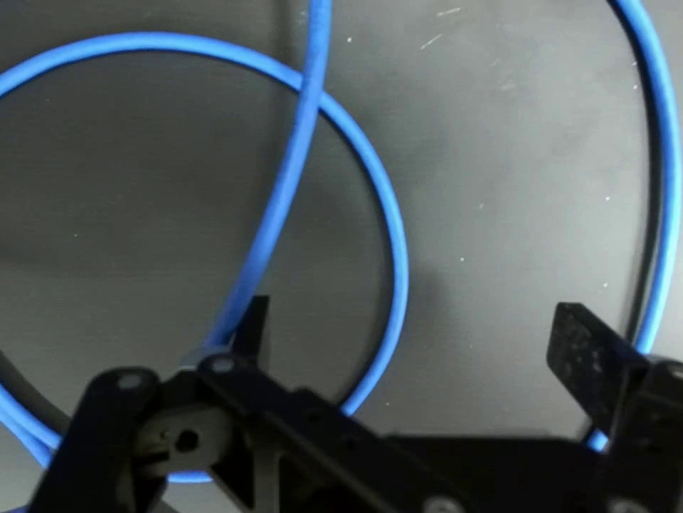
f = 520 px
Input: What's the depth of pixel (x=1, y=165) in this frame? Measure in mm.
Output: 195 millimeters.
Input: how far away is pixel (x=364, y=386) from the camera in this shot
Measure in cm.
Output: 21.8 centimeters.
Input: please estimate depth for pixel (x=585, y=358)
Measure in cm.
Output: 14.3 centimeters.
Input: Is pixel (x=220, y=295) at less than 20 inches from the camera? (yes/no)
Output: Yes.
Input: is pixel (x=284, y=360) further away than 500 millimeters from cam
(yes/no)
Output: No.
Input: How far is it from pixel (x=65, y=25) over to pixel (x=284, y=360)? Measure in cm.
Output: 15.2 centimeters.
